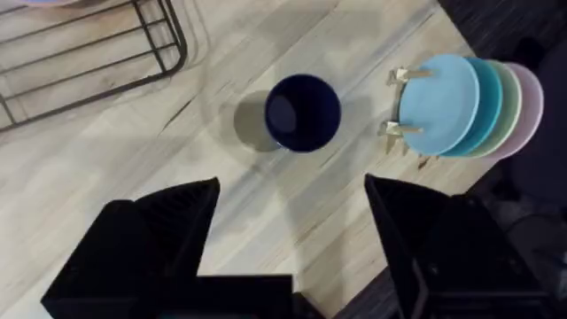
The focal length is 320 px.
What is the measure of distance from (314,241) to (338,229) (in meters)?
0.037

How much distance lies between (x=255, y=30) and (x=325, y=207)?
244mm

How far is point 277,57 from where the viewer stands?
0.401 meters

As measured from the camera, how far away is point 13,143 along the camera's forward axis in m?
0.370

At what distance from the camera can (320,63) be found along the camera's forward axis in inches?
16.15

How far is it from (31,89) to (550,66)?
55.44 inches

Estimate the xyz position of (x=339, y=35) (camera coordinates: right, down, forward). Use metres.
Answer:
(0.066, -0.151, 0.410)

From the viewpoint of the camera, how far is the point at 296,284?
44.8cm

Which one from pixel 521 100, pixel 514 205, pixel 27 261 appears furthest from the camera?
pixel 514 205

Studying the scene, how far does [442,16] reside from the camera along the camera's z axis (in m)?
0.427

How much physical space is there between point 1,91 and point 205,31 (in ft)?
0.774

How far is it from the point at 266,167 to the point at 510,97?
279 millimetres

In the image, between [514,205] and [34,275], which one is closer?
[34,275]

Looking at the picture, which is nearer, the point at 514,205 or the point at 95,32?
the point at 95,32

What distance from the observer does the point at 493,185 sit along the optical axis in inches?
63.64

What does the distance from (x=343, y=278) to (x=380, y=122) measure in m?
0.224

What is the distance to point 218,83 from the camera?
1.295 ft

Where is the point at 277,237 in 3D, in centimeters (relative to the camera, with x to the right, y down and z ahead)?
(-1.3, 11.0, 43.4)

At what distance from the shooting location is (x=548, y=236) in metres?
1.658

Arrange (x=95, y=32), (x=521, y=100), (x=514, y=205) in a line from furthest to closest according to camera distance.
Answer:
(x=514, y=205) > (x=95, y=32) > (x=521, y=100)

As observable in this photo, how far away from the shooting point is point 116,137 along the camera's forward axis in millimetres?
386

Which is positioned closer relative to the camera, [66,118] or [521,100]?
[521,100]

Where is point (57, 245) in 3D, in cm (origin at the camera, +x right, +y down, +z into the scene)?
(-28.0, 11.1, 39.3)
